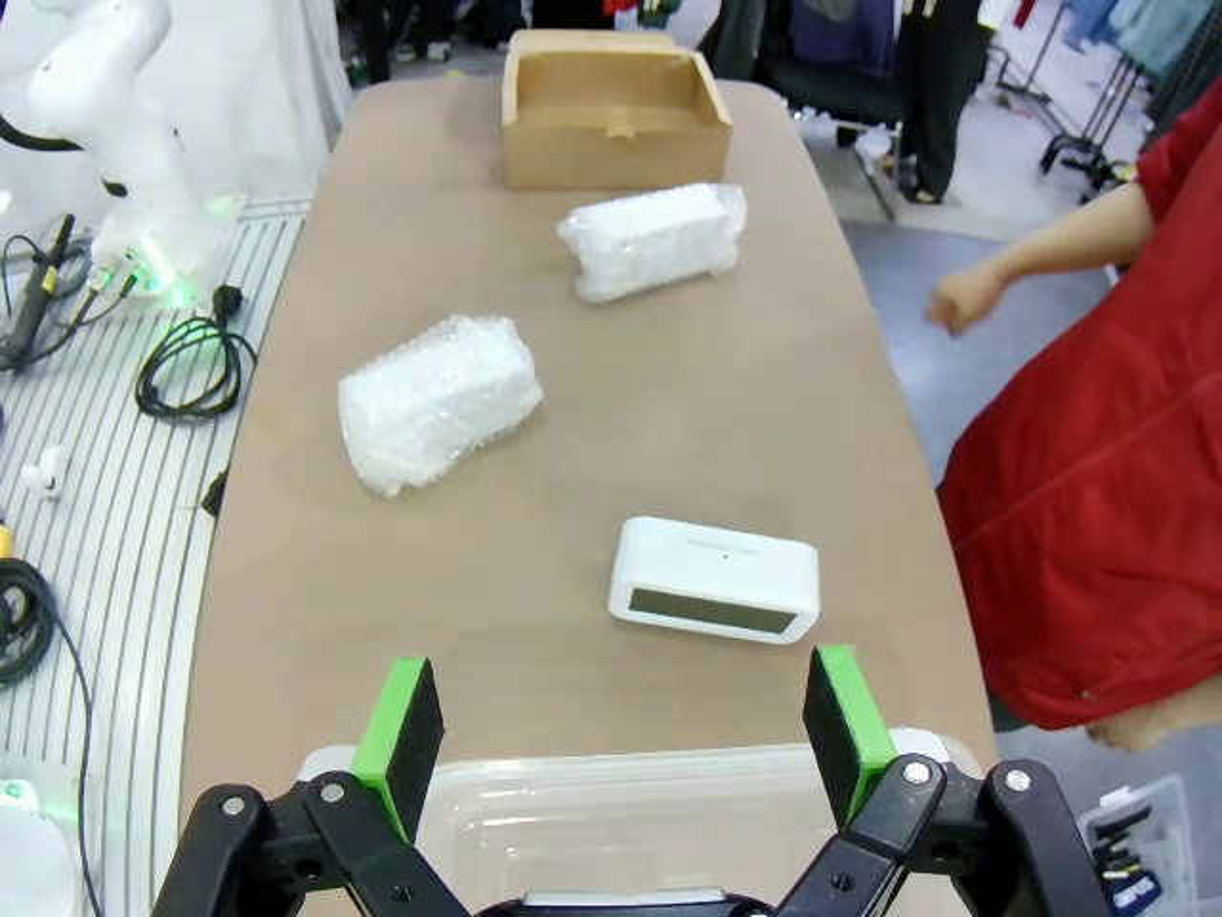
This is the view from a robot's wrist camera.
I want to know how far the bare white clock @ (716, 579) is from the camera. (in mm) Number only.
428
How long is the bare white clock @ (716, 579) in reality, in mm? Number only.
134
